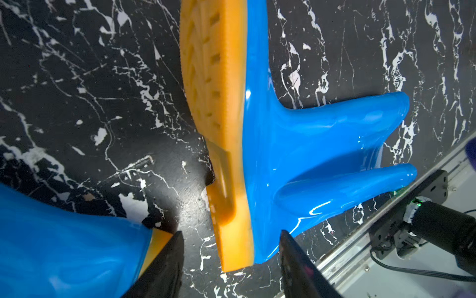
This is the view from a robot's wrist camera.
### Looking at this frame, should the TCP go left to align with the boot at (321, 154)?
no

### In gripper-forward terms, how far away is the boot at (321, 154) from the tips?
12.1 cm

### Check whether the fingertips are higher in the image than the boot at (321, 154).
no

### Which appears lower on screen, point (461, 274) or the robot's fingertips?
point (461, 274)

